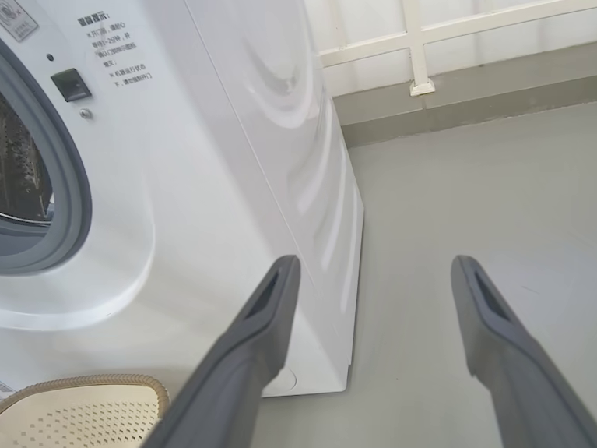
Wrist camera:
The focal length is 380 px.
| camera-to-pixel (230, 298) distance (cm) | 39.9 |
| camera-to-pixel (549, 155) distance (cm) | 70.0 |
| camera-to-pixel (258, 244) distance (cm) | 34.3 |
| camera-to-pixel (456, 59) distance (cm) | 98.8 |
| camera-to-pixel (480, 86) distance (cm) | 90.4 |
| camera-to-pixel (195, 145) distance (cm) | 28.8 |
